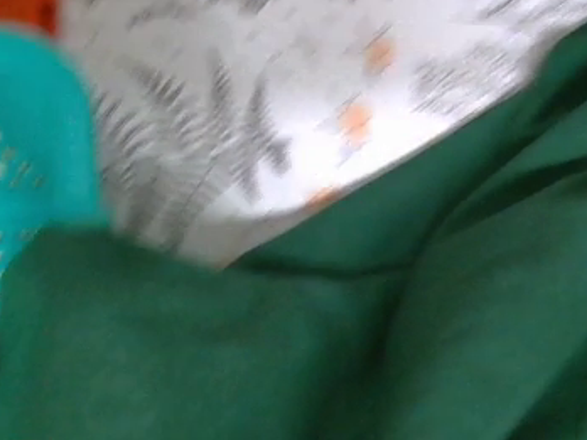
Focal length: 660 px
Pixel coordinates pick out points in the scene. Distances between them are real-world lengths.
Euclidean distance point column 316, row 107 to point column 22, row 56 - 13.9 centimetres
point column 422, row 412/point column 142, row 149 farther from lens - point column 142, row 149
depth at point column 86, row 272 - 21.1 centimetres
depth to point column 22, row 56 - 21.3 centimetres
distance point column 422, row 412 to point column 523, row 279 - 6.6 centimetres
extra camera distance point column 316, row 107 compared to point column 461, row 316 - 7.7 centimetres
